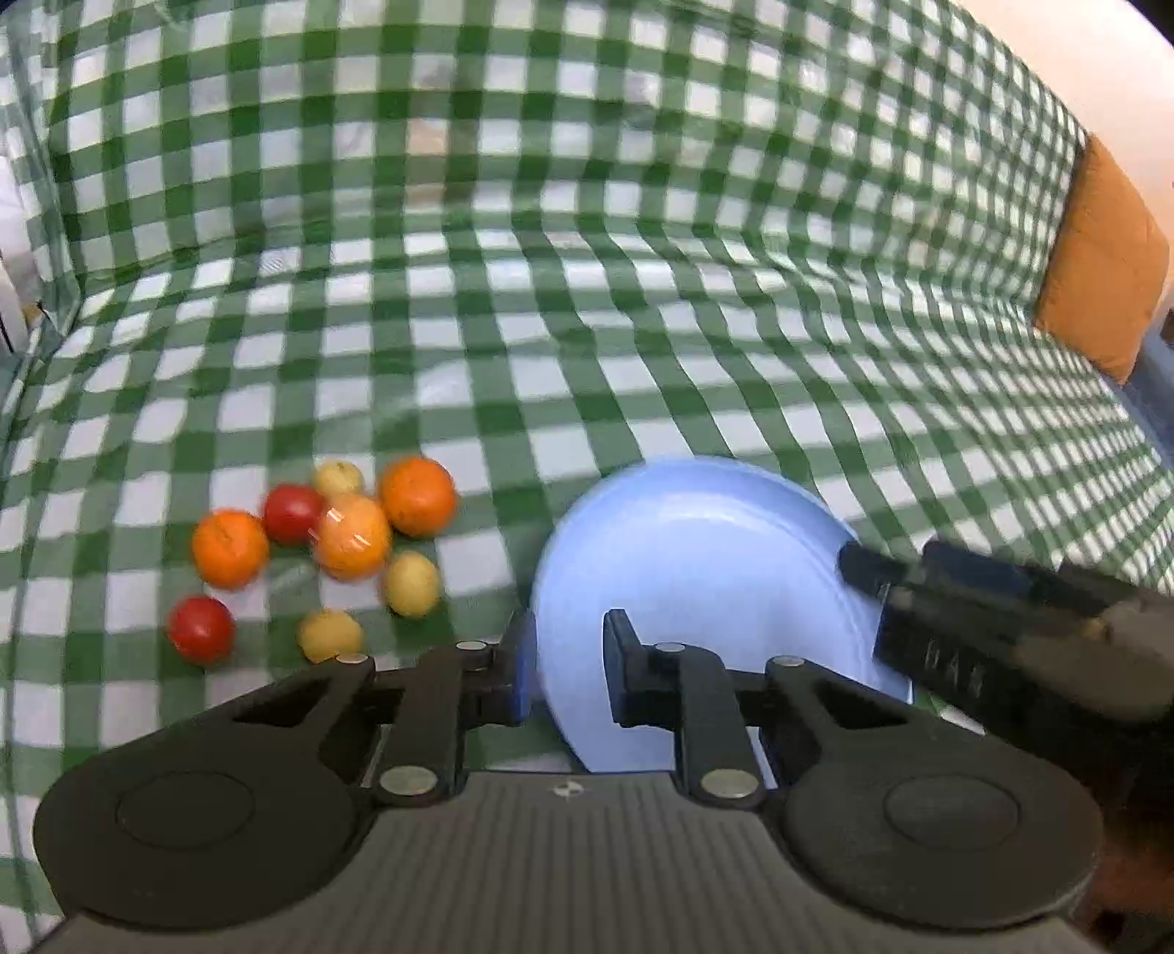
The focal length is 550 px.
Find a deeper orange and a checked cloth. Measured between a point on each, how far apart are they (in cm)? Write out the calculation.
Deeper orange: pixel (417, 495), depth: about 24.7 cm
Checked cloth: pixel (588, 293), depth: about 39.8 cm
Offset across the image: about 17.4 cm
Depth offset = 39.8 - 24.7 = 15.1 cm
Distance = sqrt(offset across the image^2 + depth offset^2) = sqrt(17.4^2 + 15.1^2) = 23.0 cm
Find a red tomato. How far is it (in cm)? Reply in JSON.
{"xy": [200, 628], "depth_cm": 18.6}
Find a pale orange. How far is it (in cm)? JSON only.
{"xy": [353, 536], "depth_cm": 22.7}
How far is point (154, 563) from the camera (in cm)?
21.4
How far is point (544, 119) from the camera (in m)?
0.386
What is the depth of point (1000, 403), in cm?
46.3
